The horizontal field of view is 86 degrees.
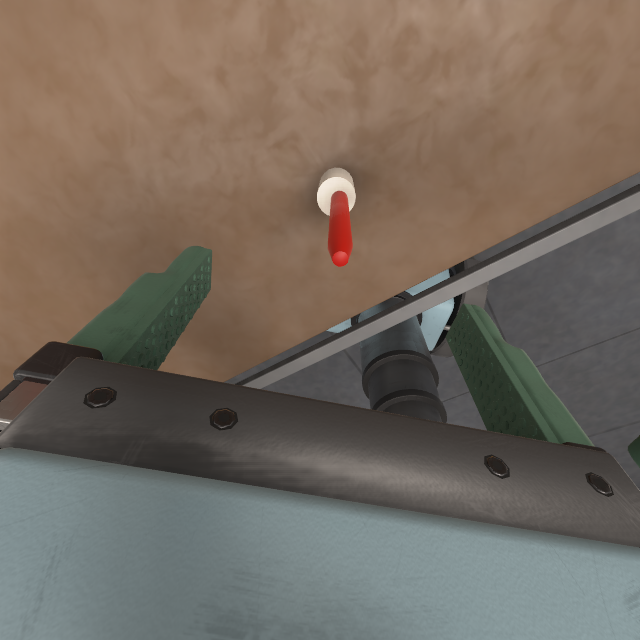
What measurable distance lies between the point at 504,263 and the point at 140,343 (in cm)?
39.0

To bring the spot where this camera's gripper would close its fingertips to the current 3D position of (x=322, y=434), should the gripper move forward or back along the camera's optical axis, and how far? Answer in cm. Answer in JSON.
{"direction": "back", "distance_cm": 9.2}

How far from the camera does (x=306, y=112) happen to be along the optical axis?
320mm

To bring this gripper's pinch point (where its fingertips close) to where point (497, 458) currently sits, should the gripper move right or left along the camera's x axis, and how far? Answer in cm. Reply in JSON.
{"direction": "right", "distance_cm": 2.6}

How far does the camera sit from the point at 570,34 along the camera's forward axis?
0.282m

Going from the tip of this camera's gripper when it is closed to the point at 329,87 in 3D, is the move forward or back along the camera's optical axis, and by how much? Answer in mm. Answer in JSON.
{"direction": "forward", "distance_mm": 157}

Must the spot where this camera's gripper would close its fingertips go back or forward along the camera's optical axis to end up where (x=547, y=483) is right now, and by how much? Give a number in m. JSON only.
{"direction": "back", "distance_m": 0.090}

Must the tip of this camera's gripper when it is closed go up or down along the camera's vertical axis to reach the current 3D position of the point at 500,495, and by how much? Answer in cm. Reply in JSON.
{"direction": "down", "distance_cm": 4.1}

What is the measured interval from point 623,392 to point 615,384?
0.074 m

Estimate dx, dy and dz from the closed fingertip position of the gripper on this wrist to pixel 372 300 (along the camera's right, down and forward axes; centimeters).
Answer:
(5.9, -1.4, 27.6)

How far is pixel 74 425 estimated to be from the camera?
0.052 metres

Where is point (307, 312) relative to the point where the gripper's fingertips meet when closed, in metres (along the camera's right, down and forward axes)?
(-0.024, 0.001, 0.290)

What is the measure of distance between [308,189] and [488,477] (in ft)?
1.128

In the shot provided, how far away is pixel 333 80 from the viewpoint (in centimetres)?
30.6

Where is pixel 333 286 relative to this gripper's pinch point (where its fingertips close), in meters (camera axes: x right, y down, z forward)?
(0.009, -0.031, 0.267)

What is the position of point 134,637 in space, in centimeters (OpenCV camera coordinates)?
(-1.9, 3.2, 3.4)

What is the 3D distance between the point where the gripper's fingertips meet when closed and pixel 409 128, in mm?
255

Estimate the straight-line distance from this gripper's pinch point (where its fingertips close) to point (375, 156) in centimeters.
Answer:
24.5

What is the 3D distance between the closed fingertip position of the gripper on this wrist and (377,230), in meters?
0.250

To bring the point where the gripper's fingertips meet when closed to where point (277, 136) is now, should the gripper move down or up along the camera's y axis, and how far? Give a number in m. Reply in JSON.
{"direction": "up", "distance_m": 0.169}
